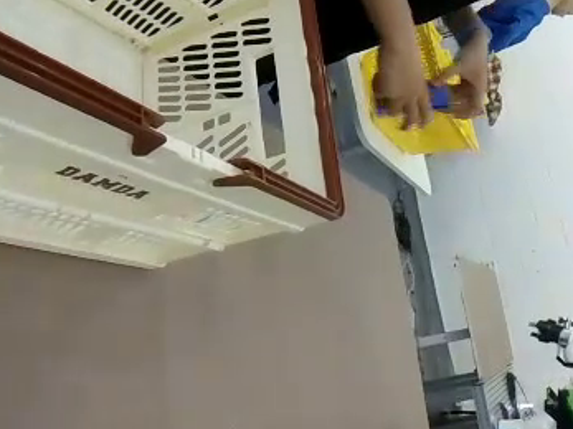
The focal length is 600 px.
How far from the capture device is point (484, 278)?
3.079 m

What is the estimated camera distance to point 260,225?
0.481m

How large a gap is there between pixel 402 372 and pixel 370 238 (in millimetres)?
272

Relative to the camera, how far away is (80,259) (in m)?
0.489

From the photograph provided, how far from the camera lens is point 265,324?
2.389ft

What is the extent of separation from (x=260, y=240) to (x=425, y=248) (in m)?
4.228

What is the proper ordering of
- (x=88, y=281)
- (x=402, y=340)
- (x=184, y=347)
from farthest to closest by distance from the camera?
(x=402, y=340) → (x=184, y=347) → (x=88, y=281)

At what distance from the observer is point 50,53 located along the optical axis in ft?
1.643

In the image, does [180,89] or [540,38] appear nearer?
[180,89]

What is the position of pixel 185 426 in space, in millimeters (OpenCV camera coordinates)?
(-101, 203, 548)

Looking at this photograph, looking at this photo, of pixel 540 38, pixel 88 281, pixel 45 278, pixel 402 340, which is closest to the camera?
pixel 45 278

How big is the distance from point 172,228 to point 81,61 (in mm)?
205

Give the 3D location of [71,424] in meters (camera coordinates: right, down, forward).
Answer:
(-0.172, 0.162, 0.431)

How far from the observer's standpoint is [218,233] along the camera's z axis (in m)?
0.489

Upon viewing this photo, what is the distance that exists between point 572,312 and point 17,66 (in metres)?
4.530

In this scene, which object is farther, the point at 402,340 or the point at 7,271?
the point at 402,340

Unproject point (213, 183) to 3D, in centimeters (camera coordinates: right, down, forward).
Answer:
(-4.6, -1.9, 37.6)

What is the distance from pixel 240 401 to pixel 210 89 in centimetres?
33.4

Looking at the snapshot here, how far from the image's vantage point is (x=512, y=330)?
4330 mm

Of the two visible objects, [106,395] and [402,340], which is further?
[402,340]

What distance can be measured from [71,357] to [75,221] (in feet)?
0.390

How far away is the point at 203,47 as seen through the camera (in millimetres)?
598

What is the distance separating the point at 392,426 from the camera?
1024mm
